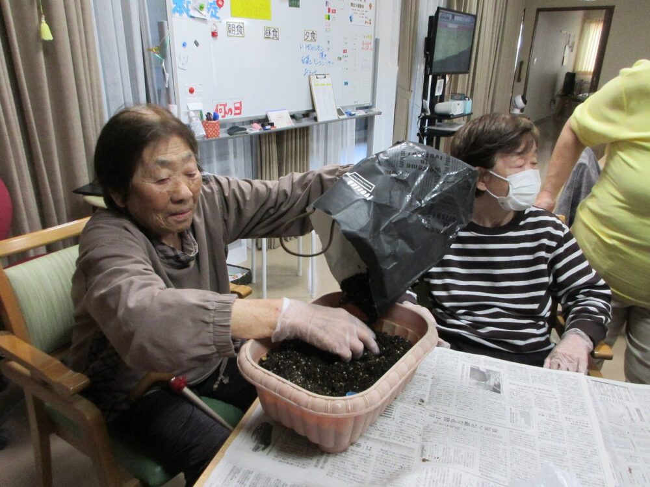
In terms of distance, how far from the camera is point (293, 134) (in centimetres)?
314

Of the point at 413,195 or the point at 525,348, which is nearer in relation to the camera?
the point at 413,195

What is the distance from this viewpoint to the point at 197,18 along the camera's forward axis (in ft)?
7.28

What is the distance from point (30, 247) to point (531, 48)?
8.69 metres

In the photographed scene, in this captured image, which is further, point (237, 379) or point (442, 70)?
point (442, 70)

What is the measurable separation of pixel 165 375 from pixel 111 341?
284 mm

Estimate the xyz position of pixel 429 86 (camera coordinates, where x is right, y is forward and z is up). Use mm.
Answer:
(1122, 4652, 1678)

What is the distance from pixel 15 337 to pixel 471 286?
3.83 feet

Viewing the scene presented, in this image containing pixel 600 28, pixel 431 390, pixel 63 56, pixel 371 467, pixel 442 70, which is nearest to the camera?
pixel 371 467

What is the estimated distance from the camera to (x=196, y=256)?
1.13 m

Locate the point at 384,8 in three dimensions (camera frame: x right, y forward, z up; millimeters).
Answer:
(508, 3717, 2006)

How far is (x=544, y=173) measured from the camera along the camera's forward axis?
5.64 m

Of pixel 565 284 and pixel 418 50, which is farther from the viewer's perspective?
pixel 418 50

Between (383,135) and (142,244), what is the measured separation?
370cm

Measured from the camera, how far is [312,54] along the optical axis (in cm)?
301

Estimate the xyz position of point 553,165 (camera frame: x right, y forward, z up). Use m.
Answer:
(0.82, 1.57, 0.28)

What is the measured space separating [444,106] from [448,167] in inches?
153

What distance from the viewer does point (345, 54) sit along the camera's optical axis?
3312 millimetres

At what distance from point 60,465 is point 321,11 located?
2925 millimetres

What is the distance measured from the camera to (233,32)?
95.5 inches

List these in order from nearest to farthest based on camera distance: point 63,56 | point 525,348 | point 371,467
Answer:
point 371,467 < point 525,348 < point 63,56

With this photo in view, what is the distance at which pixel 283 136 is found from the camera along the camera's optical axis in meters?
3.09

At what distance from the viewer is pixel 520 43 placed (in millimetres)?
7664
